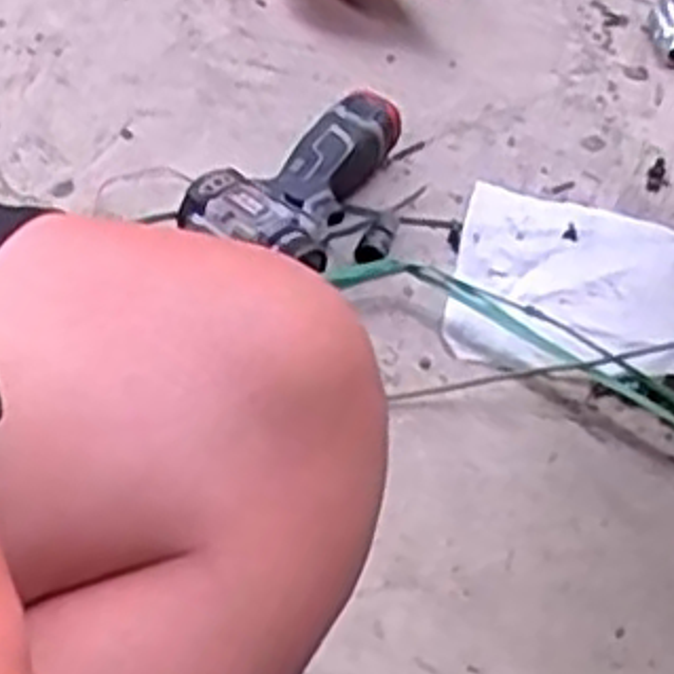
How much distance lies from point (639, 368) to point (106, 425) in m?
0.476

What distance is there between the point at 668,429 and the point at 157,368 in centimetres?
47.0

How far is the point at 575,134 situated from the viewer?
94.1 cm

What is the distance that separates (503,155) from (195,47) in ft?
0.894

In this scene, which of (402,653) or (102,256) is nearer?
(102,256)

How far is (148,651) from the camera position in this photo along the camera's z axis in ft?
1.253

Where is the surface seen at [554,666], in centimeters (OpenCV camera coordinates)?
(11.7, 17.8, 66.4)

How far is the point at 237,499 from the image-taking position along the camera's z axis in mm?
386

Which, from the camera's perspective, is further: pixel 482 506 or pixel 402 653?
pixel 482 506

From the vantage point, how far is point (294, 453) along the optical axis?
15.47 inches

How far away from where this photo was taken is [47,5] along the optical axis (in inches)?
38.85

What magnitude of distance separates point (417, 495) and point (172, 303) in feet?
1.120

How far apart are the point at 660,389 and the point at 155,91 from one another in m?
0.452

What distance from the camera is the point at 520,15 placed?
3.387 ft

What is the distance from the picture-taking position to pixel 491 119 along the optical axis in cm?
94.1

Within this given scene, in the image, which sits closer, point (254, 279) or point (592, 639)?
point (254, 279)

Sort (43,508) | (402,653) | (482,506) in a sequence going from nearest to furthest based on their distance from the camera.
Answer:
(43,508) → (402,653) → (482,506)

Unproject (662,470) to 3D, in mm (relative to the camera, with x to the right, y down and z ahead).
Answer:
(201, 82, 761)

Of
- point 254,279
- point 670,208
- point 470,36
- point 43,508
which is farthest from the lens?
point 470,36

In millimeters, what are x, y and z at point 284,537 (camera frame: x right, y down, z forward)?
(-17, 66, 395)

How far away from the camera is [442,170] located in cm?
90.2

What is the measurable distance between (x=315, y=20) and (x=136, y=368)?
2.263ft

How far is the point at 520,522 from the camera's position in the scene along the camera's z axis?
0.720 m
